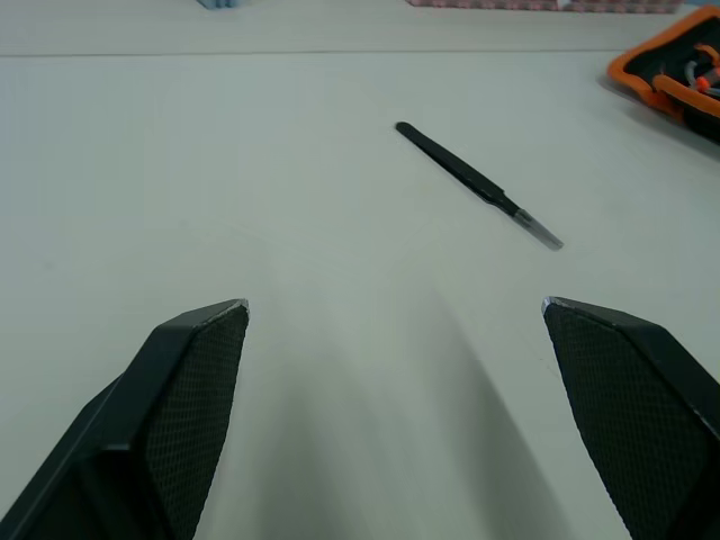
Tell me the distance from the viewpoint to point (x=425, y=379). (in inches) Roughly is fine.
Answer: 5 in.
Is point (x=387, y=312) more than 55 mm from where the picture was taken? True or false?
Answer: True.
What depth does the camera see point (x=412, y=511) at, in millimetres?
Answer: 97 mm.
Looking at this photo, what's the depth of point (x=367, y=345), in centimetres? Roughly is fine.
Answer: 13 cm.
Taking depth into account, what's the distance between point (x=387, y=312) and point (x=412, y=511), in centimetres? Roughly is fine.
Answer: 6 cm.
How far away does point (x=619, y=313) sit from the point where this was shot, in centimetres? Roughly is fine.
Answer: 8 cm.
